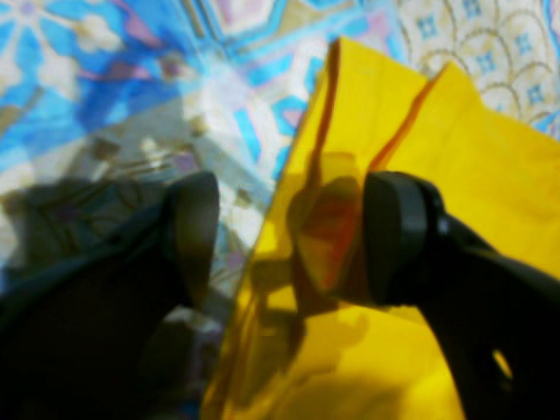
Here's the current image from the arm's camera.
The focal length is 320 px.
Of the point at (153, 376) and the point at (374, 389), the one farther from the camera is the point at (374, 389).
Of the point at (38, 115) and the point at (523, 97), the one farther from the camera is the point at (523, 97).
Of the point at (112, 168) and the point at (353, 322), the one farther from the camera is the point at (353, 322).
